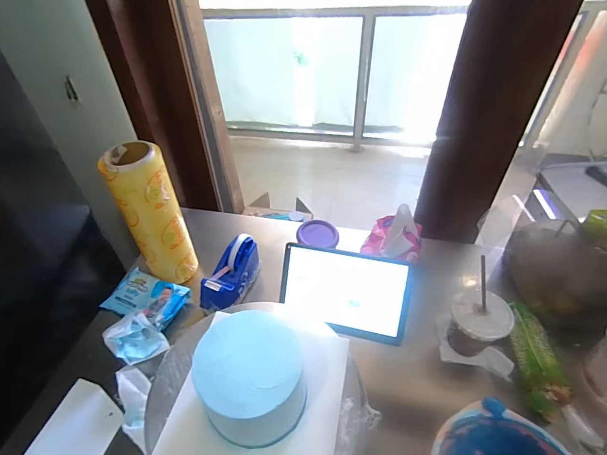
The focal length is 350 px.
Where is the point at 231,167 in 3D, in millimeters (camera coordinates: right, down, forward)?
(-281, -229, 1325)

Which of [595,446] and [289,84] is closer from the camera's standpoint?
[595,446]

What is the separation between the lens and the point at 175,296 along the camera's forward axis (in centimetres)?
70.9

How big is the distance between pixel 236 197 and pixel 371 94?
4.424ft

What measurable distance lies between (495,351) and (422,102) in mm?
1843

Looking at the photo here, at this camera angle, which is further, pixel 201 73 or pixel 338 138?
pixel 338 138

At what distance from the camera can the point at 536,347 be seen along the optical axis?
62.1 centimetres

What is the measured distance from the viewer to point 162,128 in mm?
927

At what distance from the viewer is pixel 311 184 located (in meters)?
2.25

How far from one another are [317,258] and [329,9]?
1.91 m

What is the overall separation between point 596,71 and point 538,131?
0.41 metres

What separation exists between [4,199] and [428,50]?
2047 mm

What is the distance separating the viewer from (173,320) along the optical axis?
71.7 centimetres

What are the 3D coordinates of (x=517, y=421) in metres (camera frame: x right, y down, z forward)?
(0.291, 0.266, 0.510)

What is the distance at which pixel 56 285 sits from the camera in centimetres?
83.3

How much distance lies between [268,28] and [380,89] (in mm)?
790

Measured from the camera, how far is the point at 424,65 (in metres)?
2.05

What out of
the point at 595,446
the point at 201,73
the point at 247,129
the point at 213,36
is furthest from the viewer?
the point at 247,129

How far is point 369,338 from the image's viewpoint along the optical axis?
68.7 centimetres

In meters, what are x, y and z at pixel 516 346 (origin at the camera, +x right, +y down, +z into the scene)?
(0.363, 0.204, 0.639)

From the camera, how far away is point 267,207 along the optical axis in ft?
5.14

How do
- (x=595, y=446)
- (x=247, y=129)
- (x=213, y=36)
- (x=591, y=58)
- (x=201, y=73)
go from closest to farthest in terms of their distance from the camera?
(x=595, y=446) → (x=201, y=73) → (x=591, y=58) → (x=213, y=36) → (x=247, y=129)

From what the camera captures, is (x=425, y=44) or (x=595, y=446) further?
(x=425, y=44)
